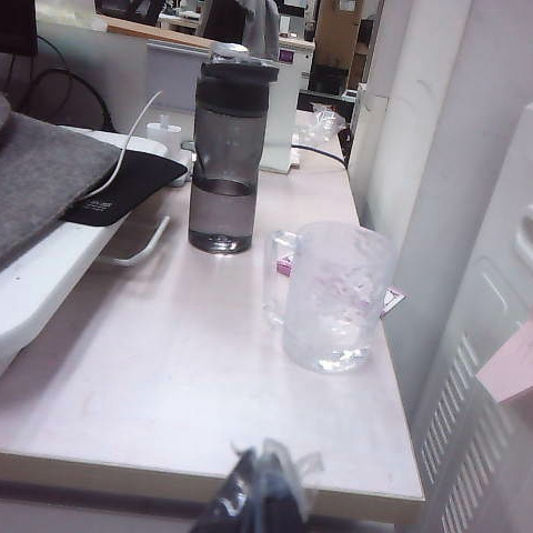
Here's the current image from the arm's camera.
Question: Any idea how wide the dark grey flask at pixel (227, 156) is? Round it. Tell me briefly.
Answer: Around 0.07 m, I'd say.

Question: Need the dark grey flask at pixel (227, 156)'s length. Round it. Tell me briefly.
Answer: It's 0.20 m long.

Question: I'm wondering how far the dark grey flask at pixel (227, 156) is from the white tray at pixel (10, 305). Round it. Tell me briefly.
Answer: About 0.26 m.

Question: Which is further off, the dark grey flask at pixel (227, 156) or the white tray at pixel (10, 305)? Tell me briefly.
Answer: The dark grey flask lies farther out.

